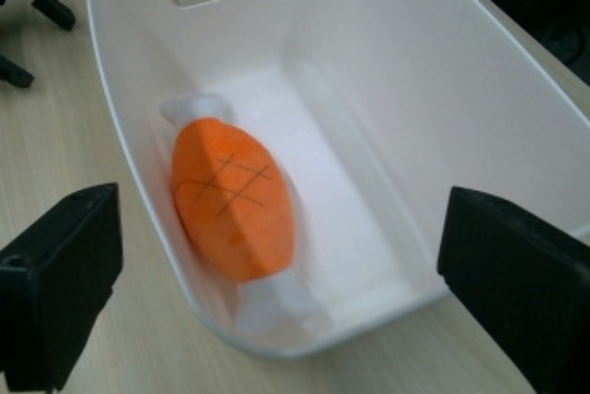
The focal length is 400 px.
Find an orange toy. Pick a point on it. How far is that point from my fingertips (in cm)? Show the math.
Where the fingertips would meet: at (272, 197), depth ~ 11.2 cm
Orange toy: at (229, 187), depth ~ 27.0 cm
Forward = object depth - fingertip depth = 27.0 - 11.2 = 15.8 cm
Right of the fingertips ~ -1.6 cm
Down from the fingertips ~ 0.3 cm
Total distance = sqrt(forward**2 + right**2 + down**2) = sqrt(15.8**2 + (-1.6)**2 + 0.3**2) = 15.9 cm
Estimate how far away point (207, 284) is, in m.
0.27
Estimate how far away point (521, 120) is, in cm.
21.2
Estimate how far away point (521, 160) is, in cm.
21.5
